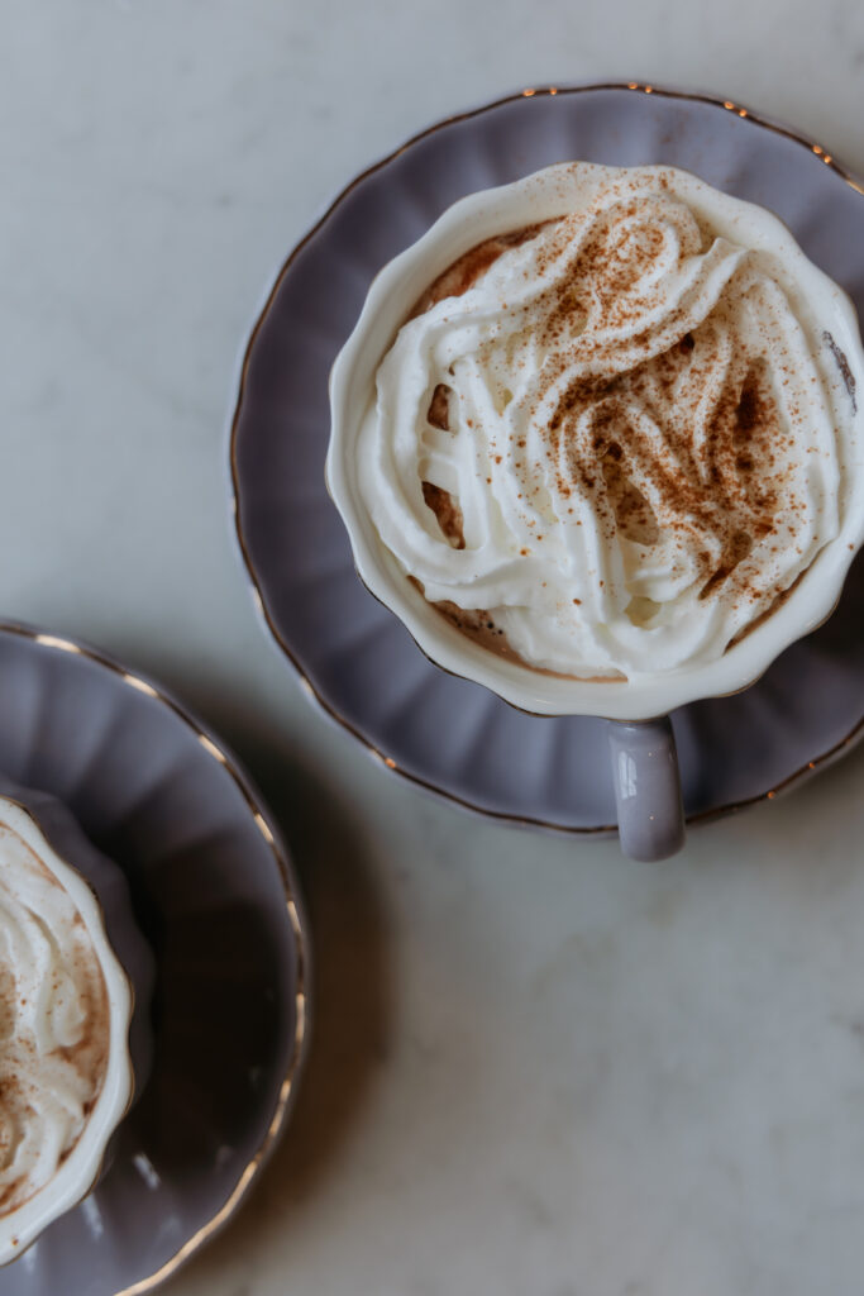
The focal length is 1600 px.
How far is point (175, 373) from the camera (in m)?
0.313
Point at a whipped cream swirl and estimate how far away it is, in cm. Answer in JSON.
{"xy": [607, 437], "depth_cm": 26.0}
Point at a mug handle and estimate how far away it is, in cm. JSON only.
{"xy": [647, 789], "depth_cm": 26.2}
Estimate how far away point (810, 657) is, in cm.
29.5
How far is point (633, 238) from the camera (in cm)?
25.7
